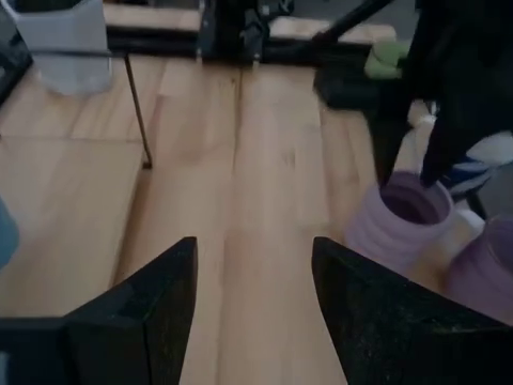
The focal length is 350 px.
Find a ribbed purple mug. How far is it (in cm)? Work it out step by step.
Location: (393, 228)
Edge pixels: (364, 198), (435, 239)
Span in the image = √((435 − 364)² + (239 − 198)²) = 82 px
Real span ≈ 8.3 cm
Distance from the camera = focal length × real span ÷ span in the image = 350 × 8.3 ÷ 82 = 35.4 cm
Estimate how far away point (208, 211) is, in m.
0.464
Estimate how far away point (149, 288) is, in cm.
7.1
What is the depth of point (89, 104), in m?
0.583
